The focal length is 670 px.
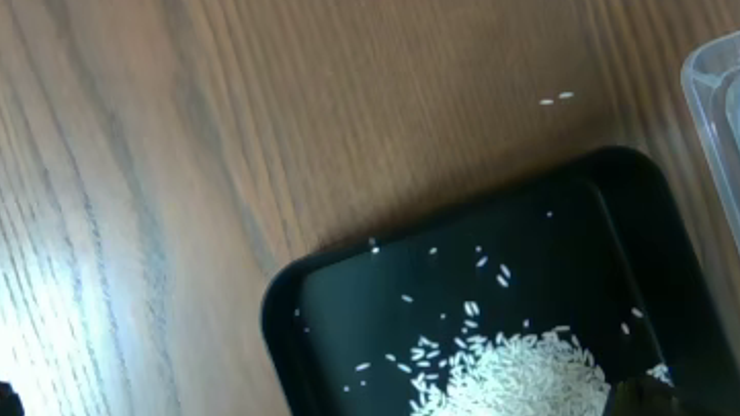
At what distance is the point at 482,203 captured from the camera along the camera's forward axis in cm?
32.3

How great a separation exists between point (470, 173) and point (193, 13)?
6.08 inches

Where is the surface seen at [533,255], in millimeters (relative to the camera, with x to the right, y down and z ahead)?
(78, 22, 328)

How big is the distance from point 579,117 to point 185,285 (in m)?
0.208

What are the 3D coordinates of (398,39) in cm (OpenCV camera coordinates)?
(1.3, -8.2, 32.5)

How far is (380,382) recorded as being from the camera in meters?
0.316

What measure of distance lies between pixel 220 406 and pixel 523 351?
0.476 ft

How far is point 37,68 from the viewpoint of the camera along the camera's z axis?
0.982 feet

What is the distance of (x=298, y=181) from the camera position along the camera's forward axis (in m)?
0.316

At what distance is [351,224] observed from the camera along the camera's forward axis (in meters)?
0.319

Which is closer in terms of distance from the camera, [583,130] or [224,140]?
[224,140]

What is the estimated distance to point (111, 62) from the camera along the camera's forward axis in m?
0.304

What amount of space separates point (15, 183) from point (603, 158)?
27.8cm

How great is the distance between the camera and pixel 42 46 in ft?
0.984

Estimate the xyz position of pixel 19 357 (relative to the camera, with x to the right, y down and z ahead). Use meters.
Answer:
(-0.161, 0.069, 0.294)

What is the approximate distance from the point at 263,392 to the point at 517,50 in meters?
0.206

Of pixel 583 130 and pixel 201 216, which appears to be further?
pixel 583 130

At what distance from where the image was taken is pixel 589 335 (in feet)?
1.086

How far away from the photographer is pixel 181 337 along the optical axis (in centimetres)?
30.5

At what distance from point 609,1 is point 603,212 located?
0.107 metres
